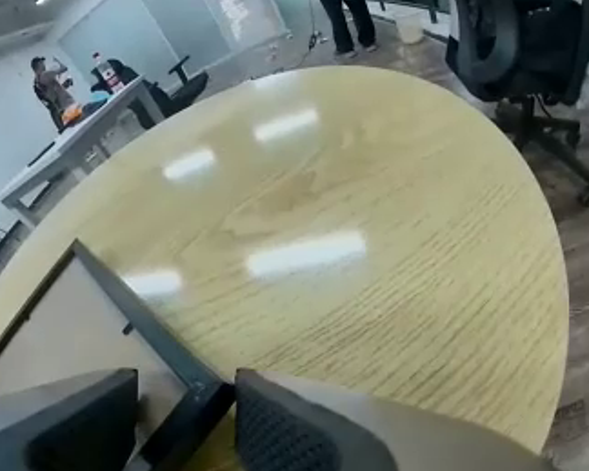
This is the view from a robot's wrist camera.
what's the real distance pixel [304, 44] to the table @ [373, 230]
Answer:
about 4.13 meters
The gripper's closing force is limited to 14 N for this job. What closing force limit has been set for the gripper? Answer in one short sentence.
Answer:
The gripper's closing force is limited to 14 N.
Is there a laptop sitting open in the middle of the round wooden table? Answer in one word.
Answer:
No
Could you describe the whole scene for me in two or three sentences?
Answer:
A round-edged wooden tabletop with a visible grain fills most of the view, with ceiling lights reflected in its glossy surface and a dark-framed flat object lying near the gripper's jaws. Behind it is an office-like room with black chairs, another table holding a bottle and other items, and people standing in the background.
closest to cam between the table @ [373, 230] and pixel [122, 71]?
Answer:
the table @ [373, 230]
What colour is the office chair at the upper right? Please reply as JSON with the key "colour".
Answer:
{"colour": "black"}
